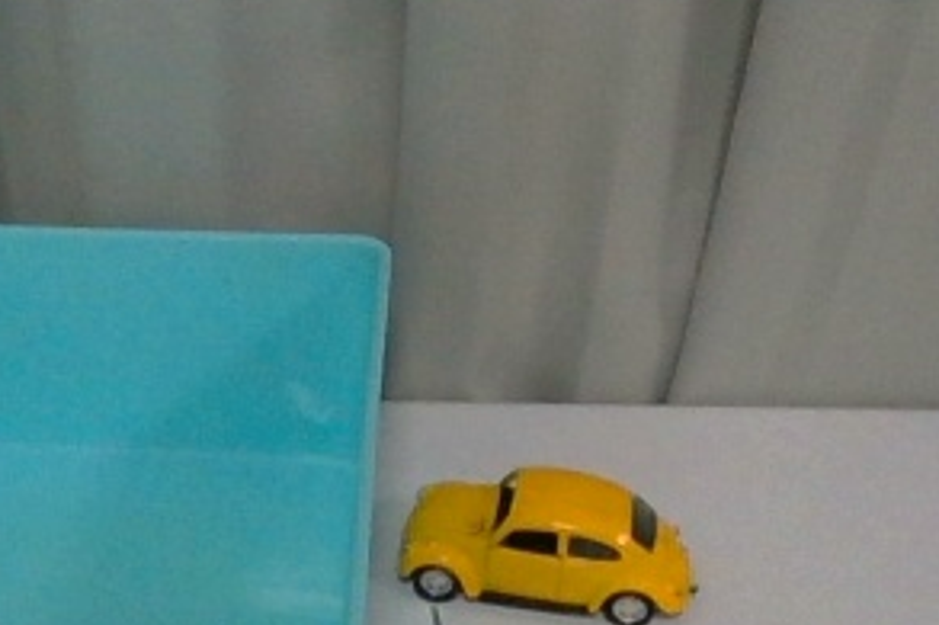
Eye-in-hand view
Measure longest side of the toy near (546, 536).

10.2 cm

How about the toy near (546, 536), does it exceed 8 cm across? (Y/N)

N

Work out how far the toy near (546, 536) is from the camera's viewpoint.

45.1 cm

